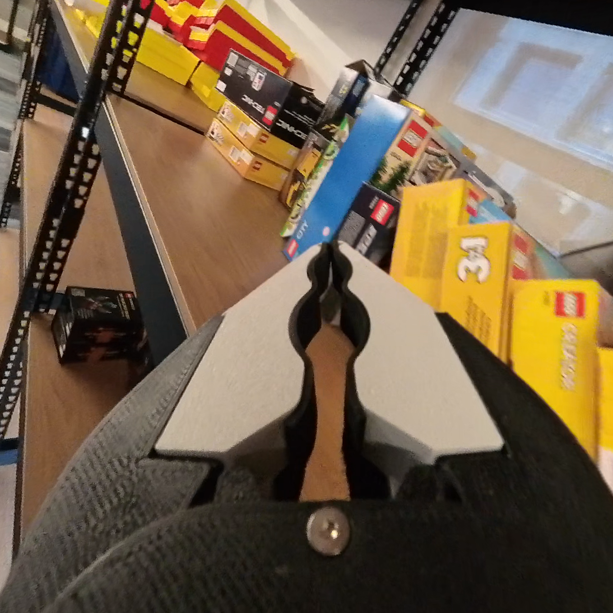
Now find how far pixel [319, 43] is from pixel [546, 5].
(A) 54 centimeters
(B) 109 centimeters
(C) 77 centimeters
(C) 77 centimeters

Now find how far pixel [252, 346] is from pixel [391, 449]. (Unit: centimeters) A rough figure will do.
4 centimeters

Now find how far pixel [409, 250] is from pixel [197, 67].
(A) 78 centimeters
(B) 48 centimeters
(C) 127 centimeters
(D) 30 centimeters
(C) 127 centimeters

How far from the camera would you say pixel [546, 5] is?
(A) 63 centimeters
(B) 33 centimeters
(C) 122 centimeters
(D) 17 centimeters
(A) 63 centimeters

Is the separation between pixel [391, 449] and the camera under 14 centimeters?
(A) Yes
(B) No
(A) Yes

